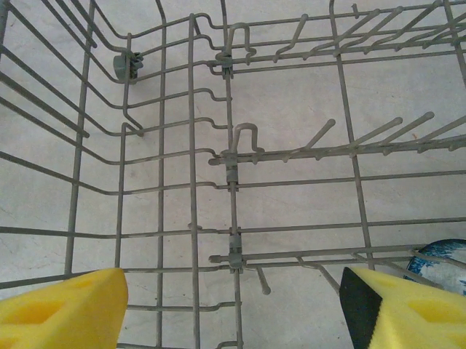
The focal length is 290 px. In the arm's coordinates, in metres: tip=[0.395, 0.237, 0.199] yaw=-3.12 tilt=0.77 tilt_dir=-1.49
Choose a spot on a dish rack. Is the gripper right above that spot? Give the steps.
Dish rack: at (413, 40)
Going straight down, the gripper lands at: (244, 273)
Gap right in the picture: about 0.175 m
Gap up in the picture: about 0.220 m
Picture right, in the arm's axes = (cos(yaw), sin(yaw)) = (cos(-3.12), sin(-3.12)) = (-1.000, -0.022)
Picture up, in the arm's axes = (-sin(yaw), cos(yaw)) = (0.022, -1.000)
Move = gap right * picture right + gap up * picture up = 0.175 * (-1.000, -0.022) + 0.220 * (0.022, -1.000) = (-0.170, -0.224) m
Target = tip + move = (0.395, 0.237) + (-0.170, -0.224) = (0.225, 0.013) m
Distance to move = sqrt((-0.170)^2 + (-0.224)^2) = 0.281 m
Lined up (within 0.02 m)? 0.281 >= 0.02, so no
